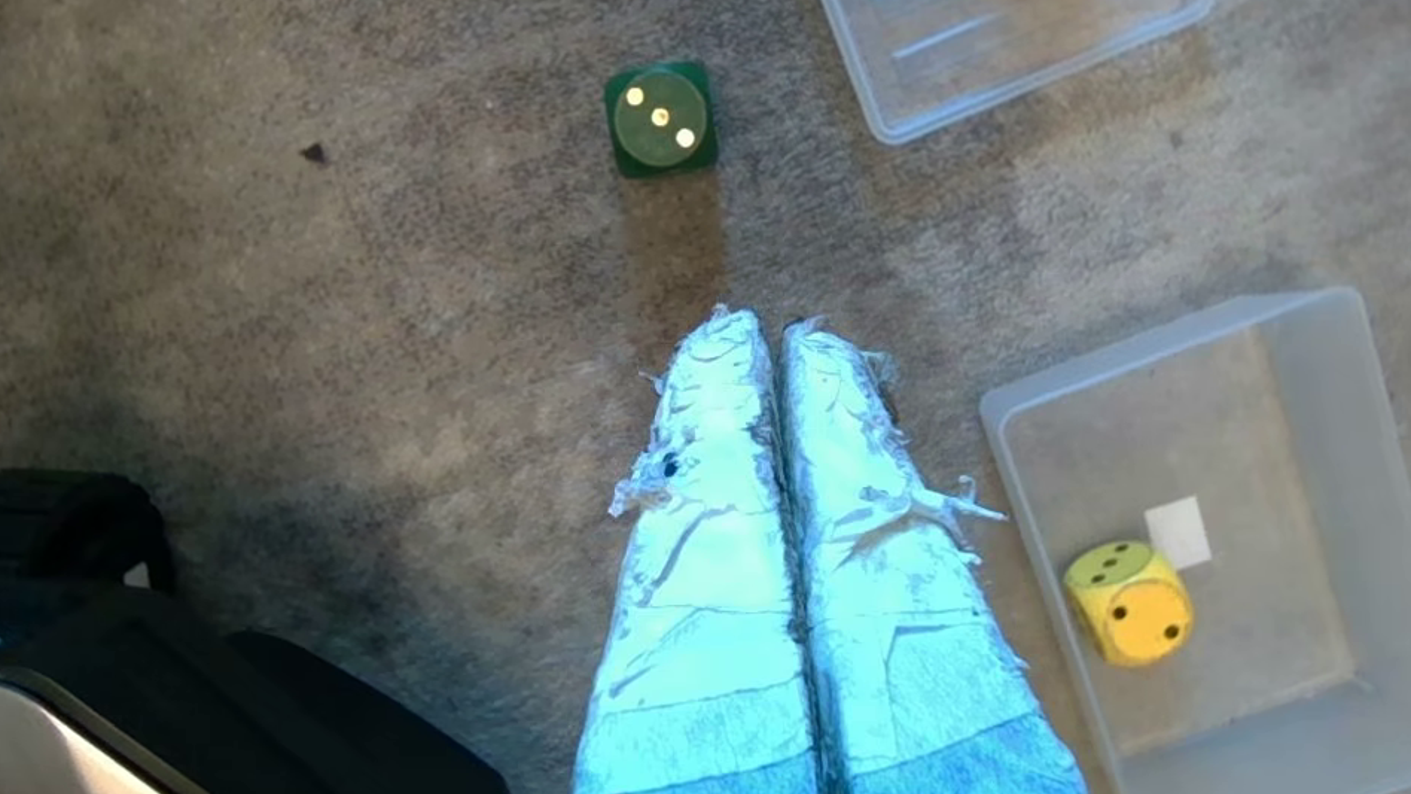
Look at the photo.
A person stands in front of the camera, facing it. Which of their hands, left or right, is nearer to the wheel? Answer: right
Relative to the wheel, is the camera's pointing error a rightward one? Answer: yes
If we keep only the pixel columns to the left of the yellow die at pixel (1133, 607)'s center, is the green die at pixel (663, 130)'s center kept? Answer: yes
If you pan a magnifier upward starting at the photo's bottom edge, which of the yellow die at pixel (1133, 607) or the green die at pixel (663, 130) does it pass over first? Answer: the yellow die
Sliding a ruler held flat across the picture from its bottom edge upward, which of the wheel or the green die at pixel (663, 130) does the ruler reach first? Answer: the wheel
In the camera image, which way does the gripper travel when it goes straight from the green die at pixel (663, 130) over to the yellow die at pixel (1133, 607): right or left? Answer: right
